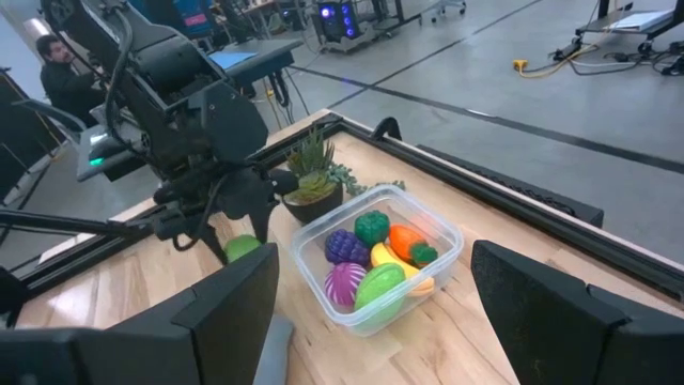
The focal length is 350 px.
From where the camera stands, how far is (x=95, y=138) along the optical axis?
1.100 m

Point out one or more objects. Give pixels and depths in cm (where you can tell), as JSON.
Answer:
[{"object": "plant", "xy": [311, 160], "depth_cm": 55.8}, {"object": "tupperware", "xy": [444, 241]}, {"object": "orange carrot", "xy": [406, 237], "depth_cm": 43.5}, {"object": "yellow banana", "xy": [387, 257], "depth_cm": 42.7}]

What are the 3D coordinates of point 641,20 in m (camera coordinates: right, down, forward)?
(2.184, -1.270, 2.520)

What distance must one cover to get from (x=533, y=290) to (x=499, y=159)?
2.153 meters

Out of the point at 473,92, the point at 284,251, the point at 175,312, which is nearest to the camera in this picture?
the point at 175,312

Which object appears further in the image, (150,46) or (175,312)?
(150,46)

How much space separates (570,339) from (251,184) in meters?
0.357

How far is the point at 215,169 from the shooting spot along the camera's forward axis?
387 millimetres

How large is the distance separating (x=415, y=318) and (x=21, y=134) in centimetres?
532.3

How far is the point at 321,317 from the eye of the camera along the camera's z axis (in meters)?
0.427

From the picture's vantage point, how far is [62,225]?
62.2 cm

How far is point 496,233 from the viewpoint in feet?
1.482

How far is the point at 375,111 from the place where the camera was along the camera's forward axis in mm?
3065

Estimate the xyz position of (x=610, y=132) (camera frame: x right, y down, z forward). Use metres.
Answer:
(1.508, -0.352, 1.937)

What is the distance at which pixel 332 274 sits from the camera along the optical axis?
424 millimetres

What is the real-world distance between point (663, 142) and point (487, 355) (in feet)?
6.863

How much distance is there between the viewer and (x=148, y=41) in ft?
1.195

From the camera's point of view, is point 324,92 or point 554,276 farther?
point 324,92
